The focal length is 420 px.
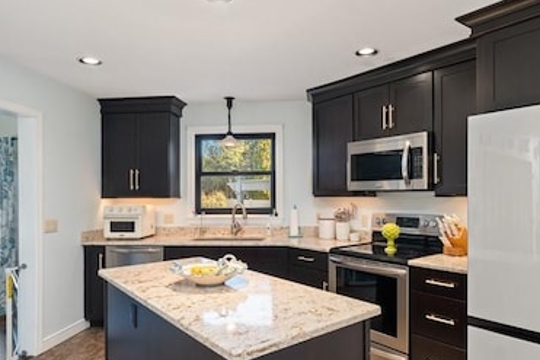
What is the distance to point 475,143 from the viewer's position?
2292 millimetres

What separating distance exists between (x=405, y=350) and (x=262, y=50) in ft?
7.85

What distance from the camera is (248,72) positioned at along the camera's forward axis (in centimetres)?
366

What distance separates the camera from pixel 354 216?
168 inches

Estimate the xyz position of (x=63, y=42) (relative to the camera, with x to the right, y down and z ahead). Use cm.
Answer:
(-141, -93, 300)

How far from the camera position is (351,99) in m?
3.89

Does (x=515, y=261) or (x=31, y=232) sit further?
(x=31, y=232)

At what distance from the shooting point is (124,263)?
4.29m

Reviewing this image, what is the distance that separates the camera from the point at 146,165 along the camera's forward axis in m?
4.60

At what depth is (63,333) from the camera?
3.95m

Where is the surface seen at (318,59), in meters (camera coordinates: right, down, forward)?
(0.38, -0.93, 3.33)

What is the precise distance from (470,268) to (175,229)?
3.41m

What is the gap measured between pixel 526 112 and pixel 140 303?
2.14 metres

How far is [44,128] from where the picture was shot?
3828 millimetres

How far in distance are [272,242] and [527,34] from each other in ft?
9.00

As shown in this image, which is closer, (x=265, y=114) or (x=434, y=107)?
(x=434, y=107)

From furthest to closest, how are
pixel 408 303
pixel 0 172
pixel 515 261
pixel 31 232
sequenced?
pixel 0 172, pixel 31 232, pixel 408 303, pixel 515 261

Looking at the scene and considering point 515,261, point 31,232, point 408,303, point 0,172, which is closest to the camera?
point 515,261

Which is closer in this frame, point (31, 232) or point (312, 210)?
point (31, 232)

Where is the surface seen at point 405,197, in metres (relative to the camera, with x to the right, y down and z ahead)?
(1.24, 0.17, 3.80)

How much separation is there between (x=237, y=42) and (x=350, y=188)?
1.65 meters

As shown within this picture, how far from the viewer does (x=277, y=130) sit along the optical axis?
188 inches

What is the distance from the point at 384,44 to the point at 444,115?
70cm
